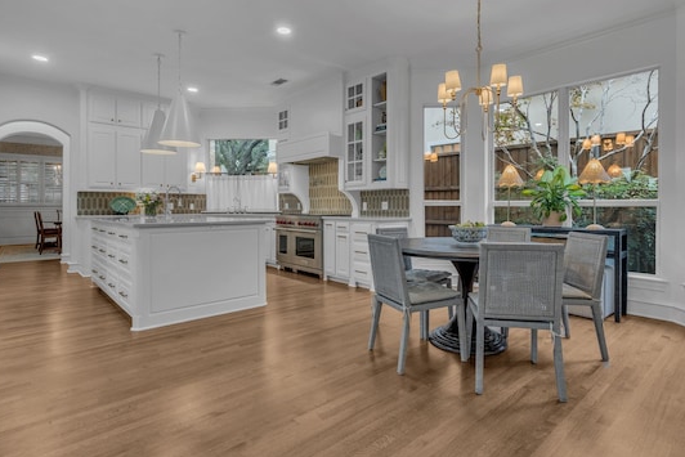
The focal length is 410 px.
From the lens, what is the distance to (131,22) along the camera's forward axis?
13.8 ft

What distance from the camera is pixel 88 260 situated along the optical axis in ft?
19.8

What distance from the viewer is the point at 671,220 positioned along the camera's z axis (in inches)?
145

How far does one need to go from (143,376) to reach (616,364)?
9.82ft

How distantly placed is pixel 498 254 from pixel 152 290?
9.17 feet

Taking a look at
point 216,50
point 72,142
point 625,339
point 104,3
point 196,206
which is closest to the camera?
point 625,339

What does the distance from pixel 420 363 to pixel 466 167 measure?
3.05 m

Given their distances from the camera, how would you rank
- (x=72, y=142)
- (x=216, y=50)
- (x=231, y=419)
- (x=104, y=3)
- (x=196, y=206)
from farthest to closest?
(x=196, y=206), (x=72, y=142), (x=216, y=50), (x=104, y=3), (x=231, y=419)

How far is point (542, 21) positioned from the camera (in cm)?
396

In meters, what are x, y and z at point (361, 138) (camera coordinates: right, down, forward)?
(0.26, -1.24, 5.59)

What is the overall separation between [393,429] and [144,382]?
1496 millimetres

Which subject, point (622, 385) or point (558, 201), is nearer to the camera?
point (622, 385)

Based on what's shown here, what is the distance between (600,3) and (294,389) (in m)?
4.09

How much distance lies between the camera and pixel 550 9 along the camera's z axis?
146 inches

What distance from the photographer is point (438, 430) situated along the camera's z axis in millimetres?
1936

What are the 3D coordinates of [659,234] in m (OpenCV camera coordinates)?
(2.99, 0.06, 3.79)

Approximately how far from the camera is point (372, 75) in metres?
5.32

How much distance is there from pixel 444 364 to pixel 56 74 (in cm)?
654

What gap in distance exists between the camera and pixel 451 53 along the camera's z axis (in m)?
4.84

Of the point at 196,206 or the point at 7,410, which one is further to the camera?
the point at 196,206

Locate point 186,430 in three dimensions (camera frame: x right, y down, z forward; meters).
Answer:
(-0.72, 0.93, 1.98)

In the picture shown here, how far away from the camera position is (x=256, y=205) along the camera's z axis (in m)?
7.73

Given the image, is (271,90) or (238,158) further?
(238,158)
